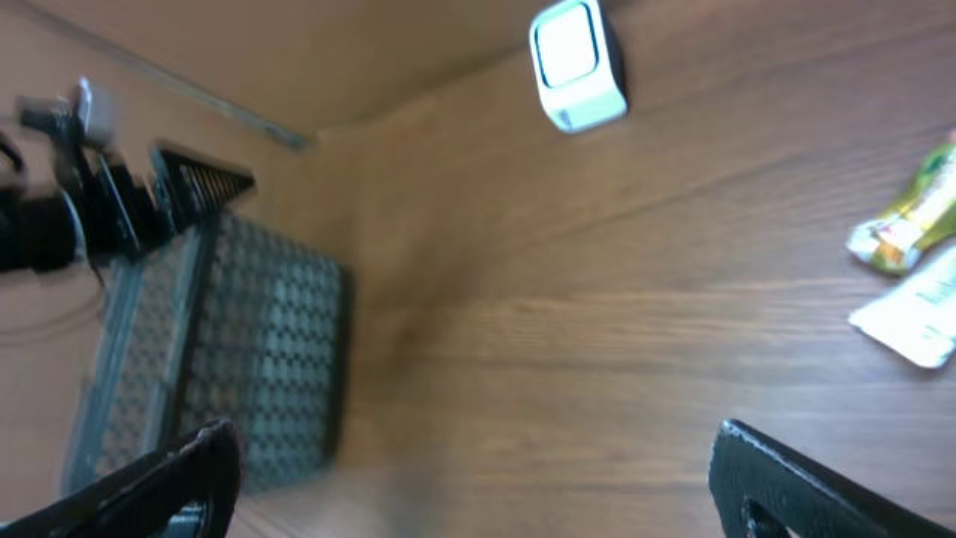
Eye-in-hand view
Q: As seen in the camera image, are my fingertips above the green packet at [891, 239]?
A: No.
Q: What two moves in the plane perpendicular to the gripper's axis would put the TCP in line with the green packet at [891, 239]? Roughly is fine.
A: 30cm right / 5cm down.
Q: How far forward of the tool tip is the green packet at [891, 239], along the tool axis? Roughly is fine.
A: ~25cm.
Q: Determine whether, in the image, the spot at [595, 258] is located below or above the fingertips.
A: Above.
